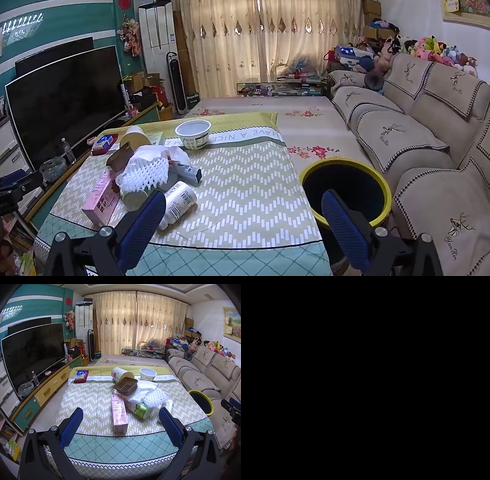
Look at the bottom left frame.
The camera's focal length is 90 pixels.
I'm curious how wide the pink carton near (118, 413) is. 3.9 cm
